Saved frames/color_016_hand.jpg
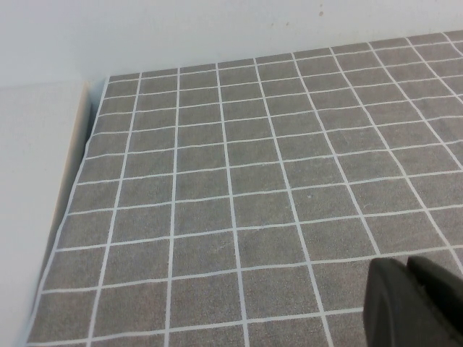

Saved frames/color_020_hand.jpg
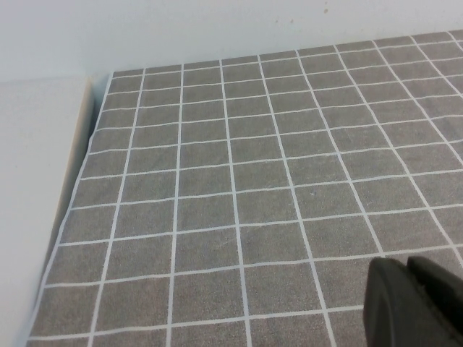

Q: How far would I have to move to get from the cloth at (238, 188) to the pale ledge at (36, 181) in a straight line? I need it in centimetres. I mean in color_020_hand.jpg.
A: 19.2
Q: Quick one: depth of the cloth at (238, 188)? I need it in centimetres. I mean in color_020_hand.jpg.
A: 38.4
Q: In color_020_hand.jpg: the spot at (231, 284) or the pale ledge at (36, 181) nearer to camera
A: spot at (231, 284)
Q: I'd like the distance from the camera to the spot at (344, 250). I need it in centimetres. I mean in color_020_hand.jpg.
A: 32.2
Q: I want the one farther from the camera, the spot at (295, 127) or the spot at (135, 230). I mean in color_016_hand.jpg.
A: spot at (295, 127)
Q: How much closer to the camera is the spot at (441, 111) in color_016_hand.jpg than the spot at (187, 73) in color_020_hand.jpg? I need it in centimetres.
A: 11.0
